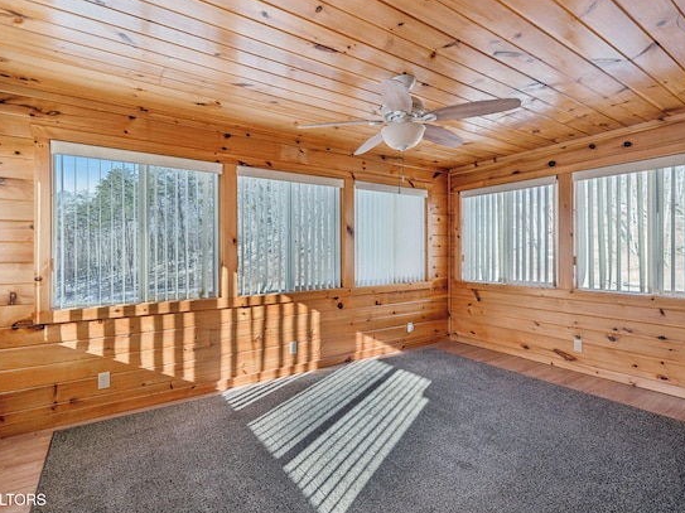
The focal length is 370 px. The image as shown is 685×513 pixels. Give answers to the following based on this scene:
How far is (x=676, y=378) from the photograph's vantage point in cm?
332

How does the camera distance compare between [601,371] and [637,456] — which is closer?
[637,456]

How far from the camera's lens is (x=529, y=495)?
1.94m

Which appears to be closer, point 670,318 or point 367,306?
point 670,318

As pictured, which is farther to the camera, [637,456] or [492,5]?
[637,456]

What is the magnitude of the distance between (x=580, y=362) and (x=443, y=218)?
93.8 inches

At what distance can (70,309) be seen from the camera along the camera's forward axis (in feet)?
8.99

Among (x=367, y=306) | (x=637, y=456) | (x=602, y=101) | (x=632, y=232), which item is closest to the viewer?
(x=637, y=456)

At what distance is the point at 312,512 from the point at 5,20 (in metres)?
2.87

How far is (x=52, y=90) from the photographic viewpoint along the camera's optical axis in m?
2.64

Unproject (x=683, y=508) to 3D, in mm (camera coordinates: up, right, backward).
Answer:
(-1229, 1658, -1845)

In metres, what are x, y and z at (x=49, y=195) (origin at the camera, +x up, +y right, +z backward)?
(0.44, -2.13, -2.66)

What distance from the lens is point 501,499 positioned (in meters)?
1.91

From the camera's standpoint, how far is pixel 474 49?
2.12 m

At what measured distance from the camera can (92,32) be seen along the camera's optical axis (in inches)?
75.1

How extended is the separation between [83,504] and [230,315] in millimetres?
1765

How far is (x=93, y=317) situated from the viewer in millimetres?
2814

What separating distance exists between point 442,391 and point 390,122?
239 cm

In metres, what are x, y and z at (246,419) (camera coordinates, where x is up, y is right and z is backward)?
(-1.24, -0.74, -2.82)

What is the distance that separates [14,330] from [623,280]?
5161 millimetres

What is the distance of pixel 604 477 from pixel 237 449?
2.15 m

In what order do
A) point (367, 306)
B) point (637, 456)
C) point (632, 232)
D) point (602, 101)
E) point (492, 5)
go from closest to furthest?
point (492, 5)
point (637, 456)
point (602, 101)
point (632, 232)
point (367, 306)

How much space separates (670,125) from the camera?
329 cm
